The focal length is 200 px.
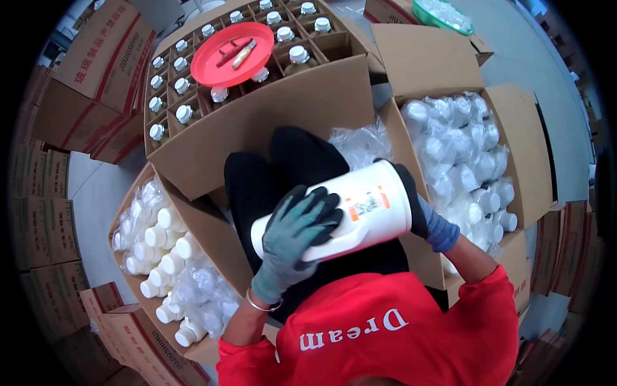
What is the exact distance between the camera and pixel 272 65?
43.1cm

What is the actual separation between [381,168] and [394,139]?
379 millimetres

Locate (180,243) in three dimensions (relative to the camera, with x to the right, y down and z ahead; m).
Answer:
(-0.444, 0.178, 0.559)

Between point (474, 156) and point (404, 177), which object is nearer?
point (404, 177)

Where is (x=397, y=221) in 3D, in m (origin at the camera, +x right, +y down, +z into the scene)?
(0.124, 0.041, 0.255)

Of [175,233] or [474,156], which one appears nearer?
[474,156]

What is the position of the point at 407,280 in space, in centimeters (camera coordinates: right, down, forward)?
(20.3, 18.5, 34.4)

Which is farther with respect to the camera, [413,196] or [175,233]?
[175,233]

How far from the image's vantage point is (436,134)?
0.545 m

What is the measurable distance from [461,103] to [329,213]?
2.386 feet

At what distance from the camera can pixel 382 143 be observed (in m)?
0.575

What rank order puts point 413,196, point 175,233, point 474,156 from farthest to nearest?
1. point 175,233
2. point 474,156
3. point 413,196

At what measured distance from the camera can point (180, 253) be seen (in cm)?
55.1

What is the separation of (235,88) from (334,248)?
0.469m

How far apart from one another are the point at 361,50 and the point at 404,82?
0.825ft

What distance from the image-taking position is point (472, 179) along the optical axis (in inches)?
20.09

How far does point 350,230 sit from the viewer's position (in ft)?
0.798

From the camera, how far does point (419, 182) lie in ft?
1.737

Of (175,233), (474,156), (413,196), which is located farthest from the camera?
(175,233)

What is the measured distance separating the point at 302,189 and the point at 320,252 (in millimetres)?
90

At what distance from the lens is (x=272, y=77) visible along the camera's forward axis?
444 mm

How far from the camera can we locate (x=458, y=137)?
21.02 inches

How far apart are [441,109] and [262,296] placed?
752 millimetres
